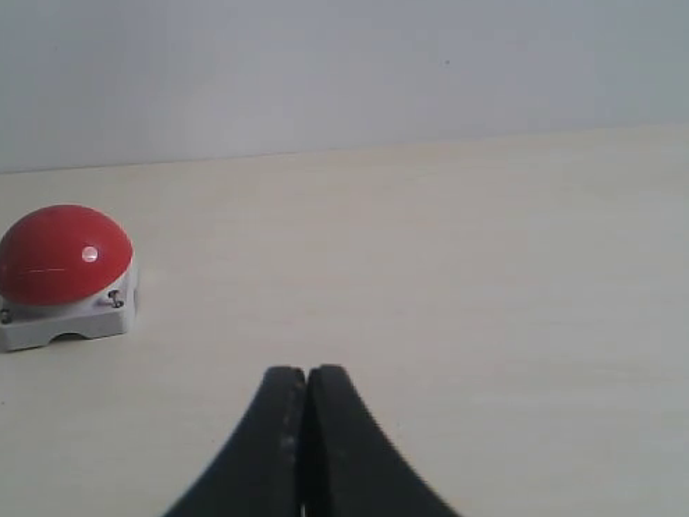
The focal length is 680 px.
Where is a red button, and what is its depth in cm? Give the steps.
Location: (63, 257)
Edge pixels: (53, 205), (73, 335)
Size in the image = √((73 − 53)² + (335 − 205)²) = 132 px
Actual size ≈ 8.7 cm
Depth = focal length × actual size ÷ size in the image = 680 × 8.7 ÷ 132 = 44.8 cm
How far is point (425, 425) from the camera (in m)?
0.366
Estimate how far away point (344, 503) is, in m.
0.076
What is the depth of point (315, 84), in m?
0.651
